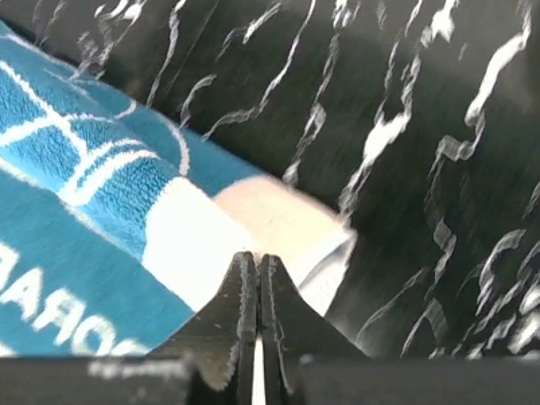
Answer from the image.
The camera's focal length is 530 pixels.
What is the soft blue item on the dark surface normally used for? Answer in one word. Drying
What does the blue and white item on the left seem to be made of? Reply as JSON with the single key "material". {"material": "terry cloth"}
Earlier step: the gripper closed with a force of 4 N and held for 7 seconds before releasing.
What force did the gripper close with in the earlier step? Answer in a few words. A force of 4 N
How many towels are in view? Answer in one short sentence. There is one towel in view.
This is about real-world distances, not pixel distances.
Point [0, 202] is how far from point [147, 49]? about 13.2 centimetres
